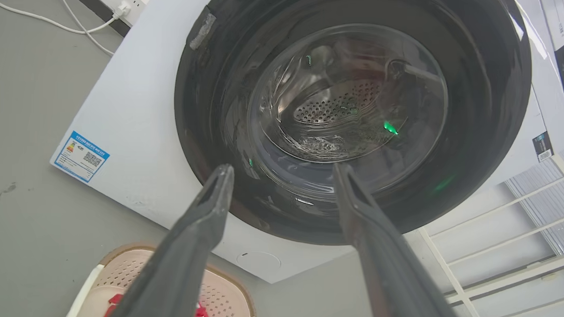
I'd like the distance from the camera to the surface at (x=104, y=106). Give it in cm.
Approximately 40.7 centimeters.
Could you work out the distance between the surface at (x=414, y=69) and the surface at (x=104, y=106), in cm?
roughly 48.1 centimeters
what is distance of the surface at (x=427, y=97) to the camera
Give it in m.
It's about 0.377 meters away.
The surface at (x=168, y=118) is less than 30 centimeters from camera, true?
no
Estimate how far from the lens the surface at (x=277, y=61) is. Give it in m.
Around 0.352 meters.
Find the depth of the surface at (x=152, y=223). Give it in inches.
The camera is 23.8 inches from the surface at (x=152, y=223).
